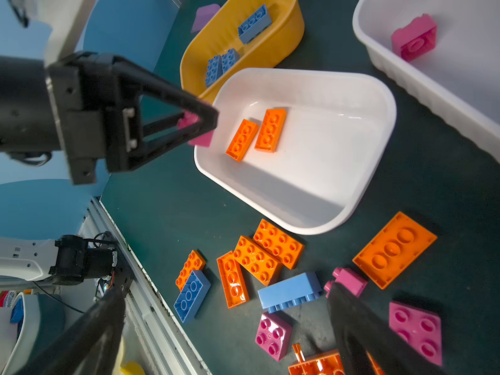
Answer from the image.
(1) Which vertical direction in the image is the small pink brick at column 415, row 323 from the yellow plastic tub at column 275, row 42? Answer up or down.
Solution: Down
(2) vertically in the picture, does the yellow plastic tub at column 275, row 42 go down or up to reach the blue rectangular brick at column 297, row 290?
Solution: Down
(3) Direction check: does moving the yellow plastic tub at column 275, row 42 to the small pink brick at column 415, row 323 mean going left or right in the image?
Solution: Right
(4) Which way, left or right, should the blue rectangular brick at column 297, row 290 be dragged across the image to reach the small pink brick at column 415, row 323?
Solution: Right
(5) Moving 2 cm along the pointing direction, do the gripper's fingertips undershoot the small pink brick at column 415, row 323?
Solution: Yep
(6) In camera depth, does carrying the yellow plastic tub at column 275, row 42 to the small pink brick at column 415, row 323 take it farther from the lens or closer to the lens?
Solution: Closer
